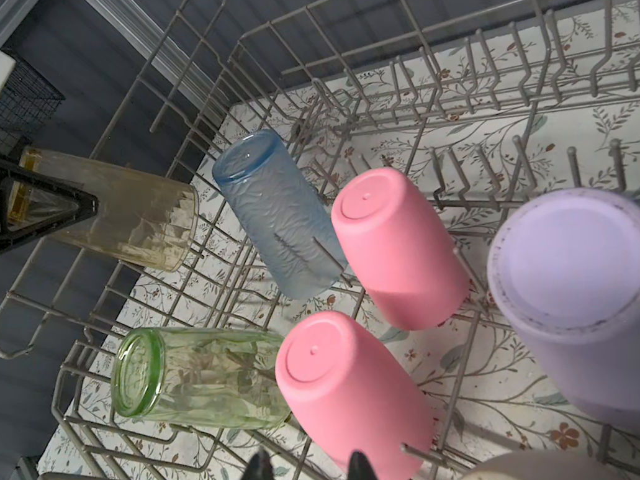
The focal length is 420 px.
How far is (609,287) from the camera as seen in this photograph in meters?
0.15

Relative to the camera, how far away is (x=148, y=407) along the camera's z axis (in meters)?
0.29

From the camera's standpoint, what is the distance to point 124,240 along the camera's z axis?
360 millimetres

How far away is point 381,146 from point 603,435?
0.37 meters

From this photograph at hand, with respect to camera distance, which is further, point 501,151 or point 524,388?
point 501,151

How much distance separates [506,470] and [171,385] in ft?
0.73

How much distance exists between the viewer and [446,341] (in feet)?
1.19

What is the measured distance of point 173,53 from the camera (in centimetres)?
84.4

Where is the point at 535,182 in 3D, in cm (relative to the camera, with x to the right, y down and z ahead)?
(19.1, -4.8, 37.7)

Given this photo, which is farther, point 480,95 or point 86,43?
point 86,43

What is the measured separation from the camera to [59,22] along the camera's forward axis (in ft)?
2.33

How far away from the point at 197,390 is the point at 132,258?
0.13 metres

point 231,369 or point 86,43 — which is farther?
point 86,43

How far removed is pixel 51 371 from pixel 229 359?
1.934 ft

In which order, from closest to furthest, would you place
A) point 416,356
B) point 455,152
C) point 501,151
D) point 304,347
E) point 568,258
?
point 568,258, point 304,347, point 416,356, point 501,151, point 455,152

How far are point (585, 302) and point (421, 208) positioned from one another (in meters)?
0.14

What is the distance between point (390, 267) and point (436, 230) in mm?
41

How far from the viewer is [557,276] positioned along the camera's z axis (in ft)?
0.53

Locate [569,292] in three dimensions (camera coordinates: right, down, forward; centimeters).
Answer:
(9.1, 1.8, 15.6)

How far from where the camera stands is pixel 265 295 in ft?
1.75

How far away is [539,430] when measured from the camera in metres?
0.29

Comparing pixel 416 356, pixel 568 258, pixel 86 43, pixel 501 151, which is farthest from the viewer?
pixel 86 43

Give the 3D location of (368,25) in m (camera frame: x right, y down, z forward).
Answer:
(0.070, -0.297, 0.614)
